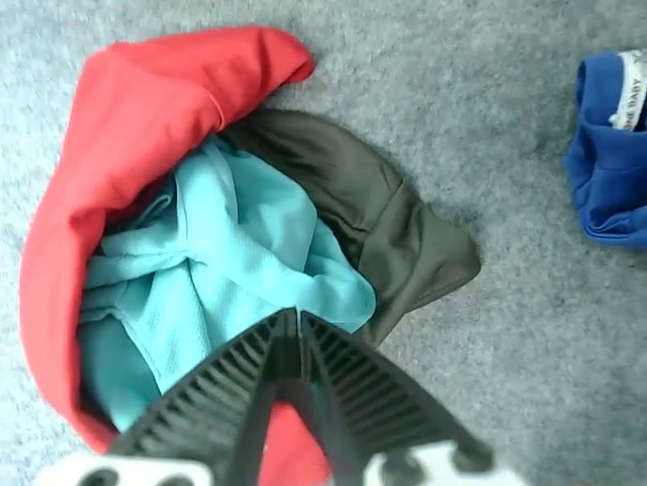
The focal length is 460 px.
Does point column 557, row 424 fall at a range of less than 50 centimeters from the camera?
[A] Yes
[B] No
Answer: A
Kindly provide the distance between point column 72, row 226 and point column 84, row 189. Give it in centimeters.
Answer: 1.7 centimeters
Point column 581, row 194 and point column 534, row 118: distance?
[A] 8.9 centimeters
[B] 4.8 centimeters
[C] 2.6 centimeters
Answer: B
Point column 581, row 194 is how far from the camera?
[A] 14.4 centimeters
[B] 23.4 centimeters
Answer: B
Less than 4.2 centimeters from the camera: is that where point column 201, row 433 is?
[A] Yes
[B] No
Answer: B
What's farther from the viewpoint: point column 84, row 189 or point column 534, row 118?
[A] point column 534, row 118
[B] point column 84, row 189
Answer: A
Camera distance of point column 276, row 251?
[A] 45.8 centimeters
[B] 21.2 centimeters
[C] 98.8 centimeters
Answer: B
Give me the depth of point column 72, row 226.
[A] 87.0 centimeters
[B] 18.5 centimeters
[C] 189.0 centimeters
[D] 40.1 centimeters
Answer: B
